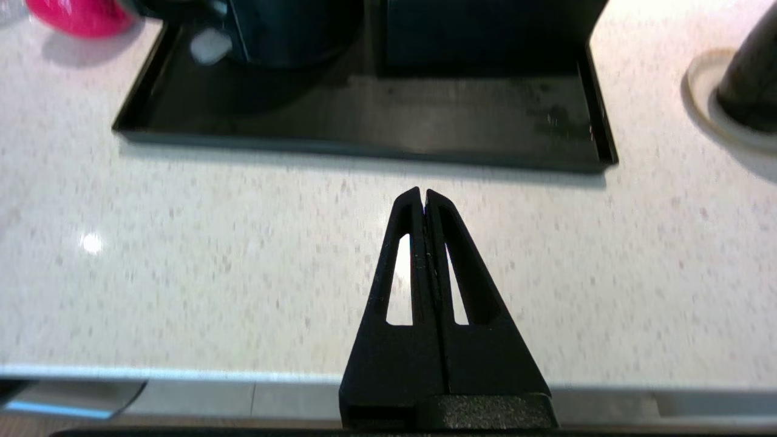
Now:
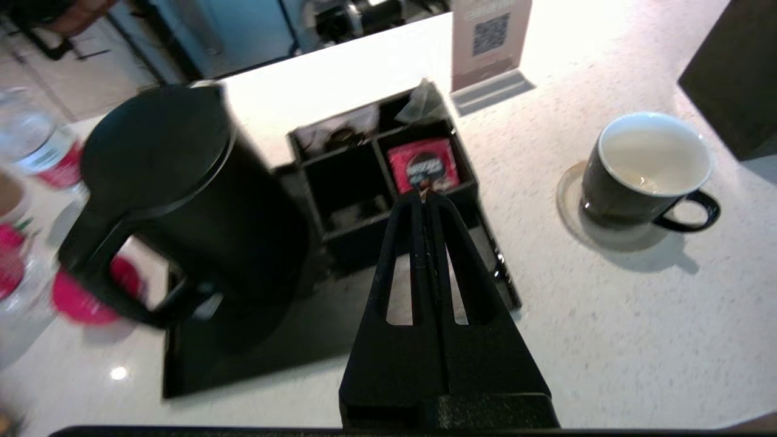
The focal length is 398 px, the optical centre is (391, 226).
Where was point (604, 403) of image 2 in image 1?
[697, 314]
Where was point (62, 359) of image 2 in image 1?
[8, 63]
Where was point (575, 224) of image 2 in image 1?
[702, 111]
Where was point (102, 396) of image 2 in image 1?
[40, 114]
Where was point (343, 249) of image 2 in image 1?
[407, 26]
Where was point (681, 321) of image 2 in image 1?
out of view
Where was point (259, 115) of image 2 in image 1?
out of view
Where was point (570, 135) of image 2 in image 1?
[716, 24]
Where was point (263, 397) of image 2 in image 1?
[241, 173]
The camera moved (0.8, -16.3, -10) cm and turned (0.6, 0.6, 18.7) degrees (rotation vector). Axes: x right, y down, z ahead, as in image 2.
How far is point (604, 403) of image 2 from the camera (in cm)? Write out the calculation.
In image 1: (697, 314)
Lens distortion: small
Corrected for the turn = (697, 314) rotated by (-0.6, -0.6, -18.7) degrees = (703, 216)
Disparity in y = 216 - 403 = -187 px
Pixels from centre = 216 - 226 = -10 px
Depth = (focal length * move down - pixels from centre * move ahead) / disparity = (398 * (-16.3) - (-10) * (-10)) / (-187) = (-6487.4 - 100) / (-187) = -6587.4 / (-187) = 35.2 cm
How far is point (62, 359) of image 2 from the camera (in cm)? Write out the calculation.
In image 1: (8, 63)
Lens distortion: small
Corrected for the turn = (8, 63) rotated by (-0.6, -0.6, -18.7) degrees = (-31, 199)
Disparity in y = 199 - 359 = -160 px
Pixels from centre = 199 - 226 = -27 px
Depth = (focal length * move down - pixels from centre * move ahead) / disparity = (398 * (-16.3) - (-27) * (-10)) / (-160) = (-6487.4 - 270) / (-160) = -6757.4 / (-160) = 42.2 cm
